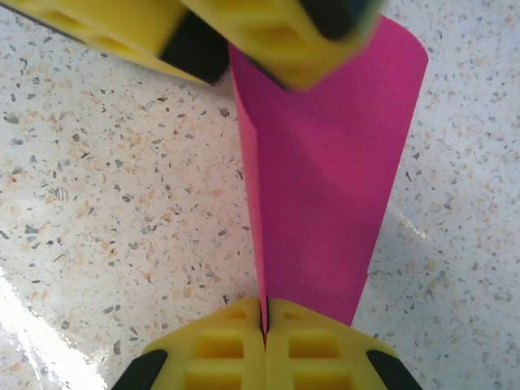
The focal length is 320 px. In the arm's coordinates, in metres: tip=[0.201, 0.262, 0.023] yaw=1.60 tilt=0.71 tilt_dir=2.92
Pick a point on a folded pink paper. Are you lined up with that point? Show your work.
Folded pink paper: at (325, 162)
Where the gripper would land if it went straight down: (256, 310)
Offset right in the image ≈ 0.027 m
Offset up in the image ≈ 0.053 m
Image right, in the arm's axes = (cos(yaw), sin(yaw)) = (cos(1.60), sin(1.60)) = (-0.029, 1.000)
Image up, in the arm's axes = (-sin(yaw), cos(yaw)) = (-1.000, -0.029)
Move = offset right * image right + offset up * image up = 0.027 * (-0.029, 1.000) + 0.053 * (-1.000, -0.029) = (-0.054, 0.025) m
New position = tip + move = (0.201, 0.262) + (-0.054, 0.025) = (0.147, 0.287) m
Length of the move = sqrt((-0.054)^2 + 0.025^2) = 0.060 m
Lined up (within 0.02 m)? 0.060 >= 0.02, so no
